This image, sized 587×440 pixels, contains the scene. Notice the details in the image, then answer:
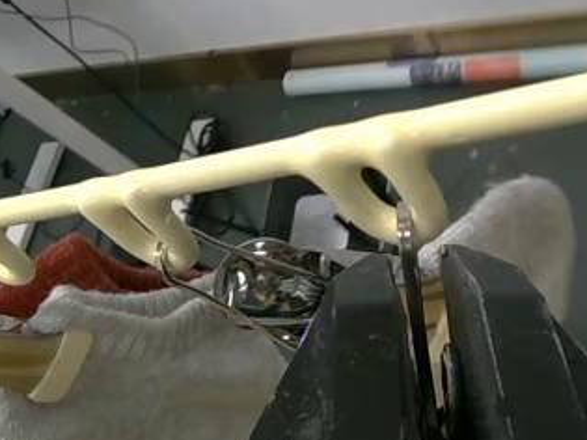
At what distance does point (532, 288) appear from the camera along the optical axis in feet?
0.263

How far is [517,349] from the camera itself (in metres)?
0.071

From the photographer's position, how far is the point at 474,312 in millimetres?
78

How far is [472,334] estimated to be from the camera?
76mm

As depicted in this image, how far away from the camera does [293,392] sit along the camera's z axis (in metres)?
0.071

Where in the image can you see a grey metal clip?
(409, 293)

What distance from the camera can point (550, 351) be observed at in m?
0.071

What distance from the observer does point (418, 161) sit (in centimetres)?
9.6

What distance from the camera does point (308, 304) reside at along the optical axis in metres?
0.110
